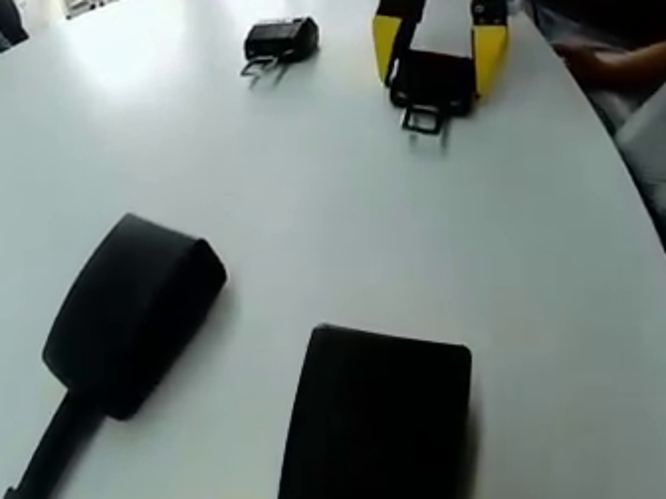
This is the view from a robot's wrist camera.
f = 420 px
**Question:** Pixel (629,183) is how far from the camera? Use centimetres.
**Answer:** 20.3 cm

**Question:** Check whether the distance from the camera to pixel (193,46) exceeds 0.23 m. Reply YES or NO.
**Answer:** YES

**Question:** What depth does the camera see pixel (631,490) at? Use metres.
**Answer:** 0.105 m

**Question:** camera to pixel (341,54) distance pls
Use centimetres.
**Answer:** 30.3 cm

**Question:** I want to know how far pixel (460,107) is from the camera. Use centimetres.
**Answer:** 23.6 cm

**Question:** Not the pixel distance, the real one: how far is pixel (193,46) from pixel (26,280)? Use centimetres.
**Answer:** 26.4 cm

